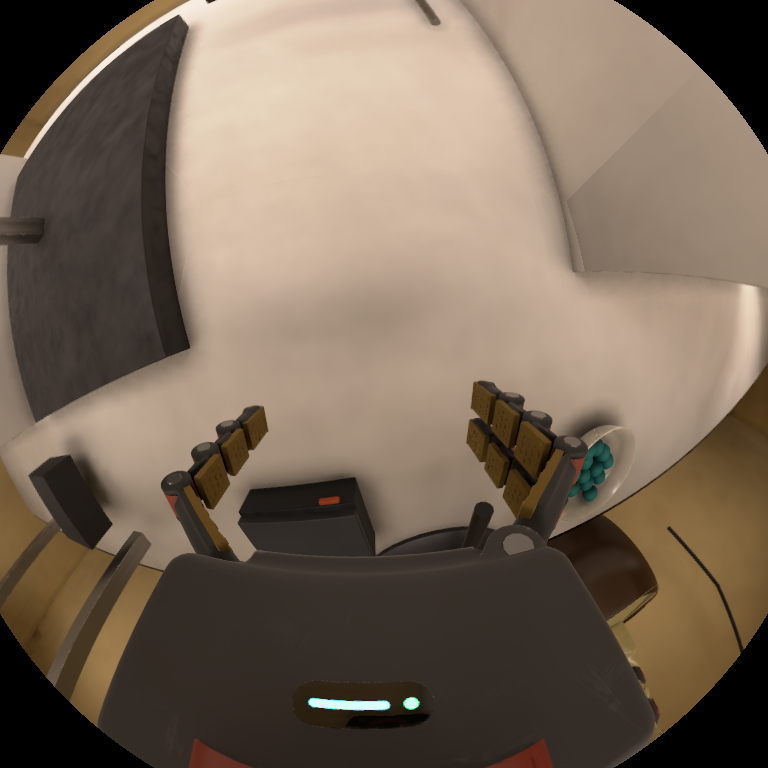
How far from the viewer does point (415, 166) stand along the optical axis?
8.65 inches

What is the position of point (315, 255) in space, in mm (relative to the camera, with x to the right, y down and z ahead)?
(-70, -131, 248)

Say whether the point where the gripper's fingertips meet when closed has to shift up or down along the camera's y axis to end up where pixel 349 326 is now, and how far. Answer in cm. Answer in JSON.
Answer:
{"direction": "up", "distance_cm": 8.0}

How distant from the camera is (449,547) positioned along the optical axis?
0.37 m

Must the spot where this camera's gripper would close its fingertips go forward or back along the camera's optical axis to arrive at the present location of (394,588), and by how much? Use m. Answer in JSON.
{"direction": "back", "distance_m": 0.129}

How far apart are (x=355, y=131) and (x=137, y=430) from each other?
20.20 inches

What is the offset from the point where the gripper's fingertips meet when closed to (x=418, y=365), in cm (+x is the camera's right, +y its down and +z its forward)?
(4.8, -4.1, 12.3)

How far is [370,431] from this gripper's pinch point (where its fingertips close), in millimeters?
150

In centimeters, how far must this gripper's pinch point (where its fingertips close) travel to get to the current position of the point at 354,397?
13.3

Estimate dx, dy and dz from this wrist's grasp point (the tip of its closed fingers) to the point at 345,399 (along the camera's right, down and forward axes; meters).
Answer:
(-0.033, -0.003, 0.131)

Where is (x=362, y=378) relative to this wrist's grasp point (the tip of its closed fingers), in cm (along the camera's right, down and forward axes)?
(-1.3, -2.6, 12.5)

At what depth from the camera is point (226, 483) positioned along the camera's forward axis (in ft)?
0.35

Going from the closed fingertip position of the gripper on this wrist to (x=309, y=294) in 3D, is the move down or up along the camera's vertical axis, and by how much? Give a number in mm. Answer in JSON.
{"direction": "up", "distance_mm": 113}

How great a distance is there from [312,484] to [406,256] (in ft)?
0.97

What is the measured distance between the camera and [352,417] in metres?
0.31

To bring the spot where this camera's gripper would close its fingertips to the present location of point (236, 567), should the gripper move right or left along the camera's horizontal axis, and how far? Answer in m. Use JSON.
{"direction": "left", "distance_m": 0.019}

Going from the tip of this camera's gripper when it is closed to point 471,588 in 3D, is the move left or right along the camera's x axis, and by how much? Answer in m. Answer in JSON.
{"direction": "right", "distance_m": 0.026}

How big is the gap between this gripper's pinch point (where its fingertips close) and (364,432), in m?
0.15

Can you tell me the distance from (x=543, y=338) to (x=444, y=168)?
229 mm

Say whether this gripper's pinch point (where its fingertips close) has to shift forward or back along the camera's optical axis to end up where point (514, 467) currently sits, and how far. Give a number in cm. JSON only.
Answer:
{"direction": "back", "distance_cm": 4.9}
